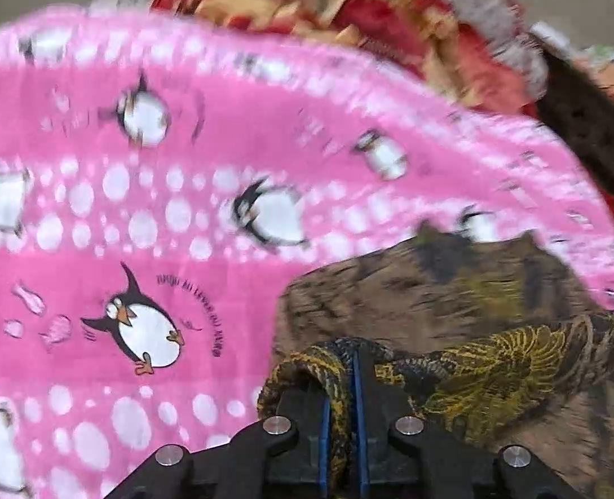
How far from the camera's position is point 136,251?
0.569ft

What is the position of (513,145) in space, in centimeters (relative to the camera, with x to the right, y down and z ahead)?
(33.4, -17.8, 47.9)

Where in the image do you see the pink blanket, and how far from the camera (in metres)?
(79, 229), 0.163 metres

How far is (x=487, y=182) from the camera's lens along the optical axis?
1.011ft

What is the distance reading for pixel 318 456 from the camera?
0.067m

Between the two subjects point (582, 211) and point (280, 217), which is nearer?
point (280, 217)

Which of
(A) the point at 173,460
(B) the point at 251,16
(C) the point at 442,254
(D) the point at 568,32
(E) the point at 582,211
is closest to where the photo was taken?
(A) the point at 173,460

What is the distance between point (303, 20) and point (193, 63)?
26.5 cm

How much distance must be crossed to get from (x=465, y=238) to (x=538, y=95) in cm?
113.5

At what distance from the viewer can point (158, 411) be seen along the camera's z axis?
13.3 cm

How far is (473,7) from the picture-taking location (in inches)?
29.33

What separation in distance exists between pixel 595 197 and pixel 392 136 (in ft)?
1.599

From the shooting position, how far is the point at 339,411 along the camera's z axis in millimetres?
85

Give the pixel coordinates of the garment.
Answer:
(502,370)

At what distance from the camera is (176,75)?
0.205 meters

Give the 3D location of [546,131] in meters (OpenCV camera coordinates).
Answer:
(0.458, -0.240, 0.530)

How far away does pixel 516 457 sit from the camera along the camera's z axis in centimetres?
5.4

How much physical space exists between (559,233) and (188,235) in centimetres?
41.8

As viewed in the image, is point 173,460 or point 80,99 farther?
point 80,99
